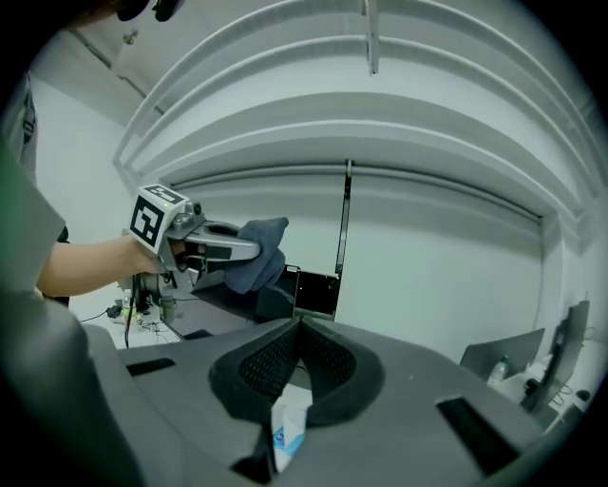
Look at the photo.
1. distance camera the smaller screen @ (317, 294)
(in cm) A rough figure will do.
about 70 centimeters
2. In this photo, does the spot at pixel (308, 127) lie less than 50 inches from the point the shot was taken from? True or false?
true
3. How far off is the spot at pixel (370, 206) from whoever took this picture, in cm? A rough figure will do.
about 68 centimeters
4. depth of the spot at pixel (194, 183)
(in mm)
about 1051 millimeters
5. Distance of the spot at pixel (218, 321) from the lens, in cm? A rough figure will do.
about 69 centimeters
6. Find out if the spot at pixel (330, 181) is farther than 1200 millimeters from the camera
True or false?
false
